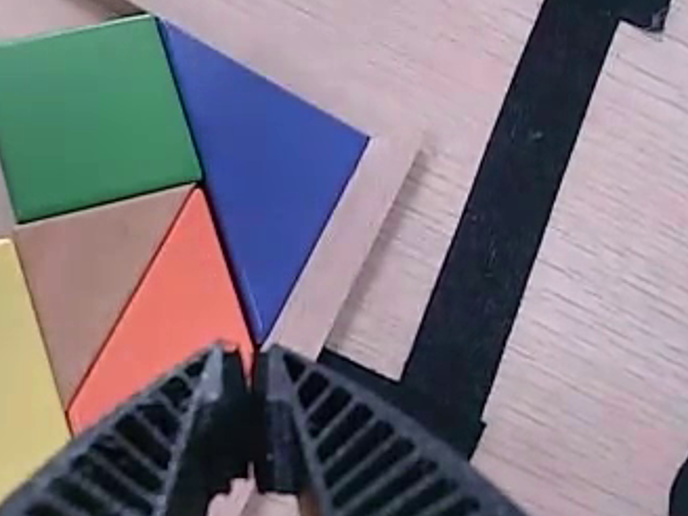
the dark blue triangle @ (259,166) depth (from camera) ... 18.7 cm
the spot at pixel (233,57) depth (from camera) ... 19.4 cm
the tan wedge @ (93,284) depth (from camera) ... 17.3 cm
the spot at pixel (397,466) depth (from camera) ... 10.3 cm
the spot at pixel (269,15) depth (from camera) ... 20.4 cm
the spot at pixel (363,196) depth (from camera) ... 19.6 cm
